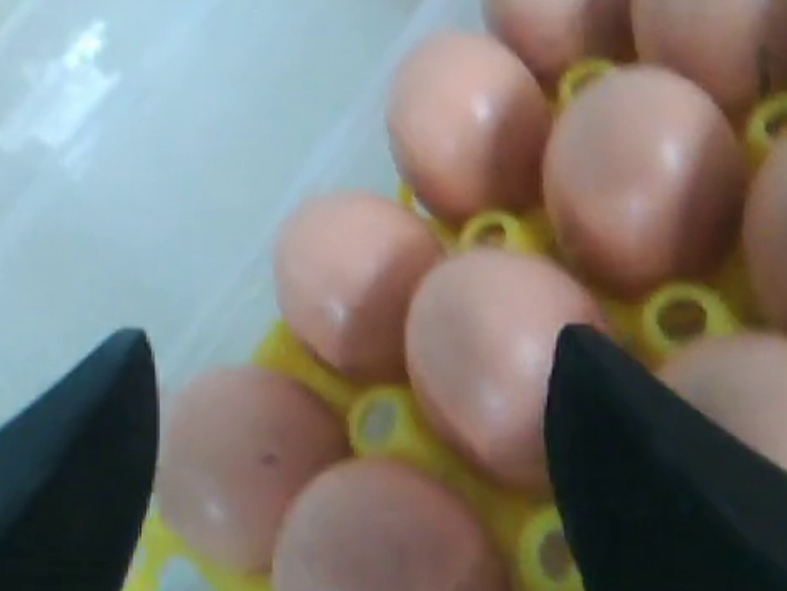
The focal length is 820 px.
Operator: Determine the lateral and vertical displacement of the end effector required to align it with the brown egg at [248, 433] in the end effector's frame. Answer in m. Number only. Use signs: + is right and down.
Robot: [-0.022, 0.043]
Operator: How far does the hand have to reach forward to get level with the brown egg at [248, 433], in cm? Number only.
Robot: 5.3
